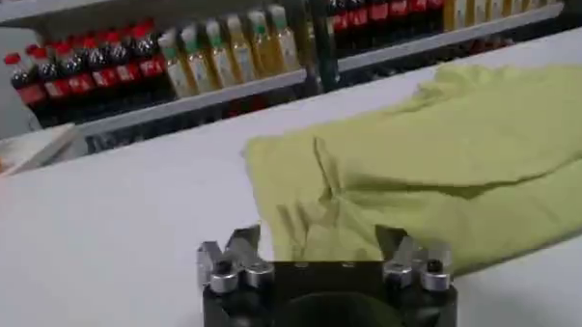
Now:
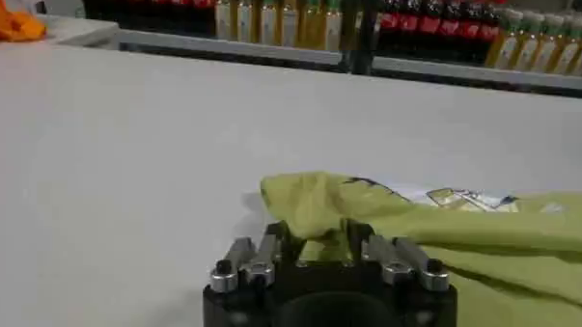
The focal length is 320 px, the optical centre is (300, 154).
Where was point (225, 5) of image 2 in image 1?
[175, 64]
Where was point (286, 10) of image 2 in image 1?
[236, 47]
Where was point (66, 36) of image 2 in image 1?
[23, 159]
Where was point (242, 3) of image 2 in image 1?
[192, 56]
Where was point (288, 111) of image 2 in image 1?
[280, 162]
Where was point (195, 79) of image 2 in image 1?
[171, 160]
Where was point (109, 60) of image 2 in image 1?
[75, 171]
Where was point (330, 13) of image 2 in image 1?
[281, 35]
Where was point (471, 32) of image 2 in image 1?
[420, 4]
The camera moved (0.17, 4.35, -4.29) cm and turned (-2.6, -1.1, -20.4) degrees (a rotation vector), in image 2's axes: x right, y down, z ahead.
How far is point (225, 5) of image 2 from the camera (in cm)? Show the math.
In image 1: (175, 64)
Lens distortion: small
With the camera's turn undone = (175, 64) rotated by (2.6, 1.1, 20.4) degrees = (222, 12)
Shift in y = 12 - 5 = 7 px, too small to triangulate
Estimated depth ≈ 103.1 cm
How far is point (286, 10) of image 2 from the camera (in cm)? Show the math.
In image 1: (236, 47)
Lens distortion: small
With the camera's turn undone = (236, 47) rotated by (2.6, 1.1, 20.4) degrees = (286, 16)
Shift in y = 16 - 10 = 6 px, too small to triangulate
Estimated depth ≈ 104.7 cm
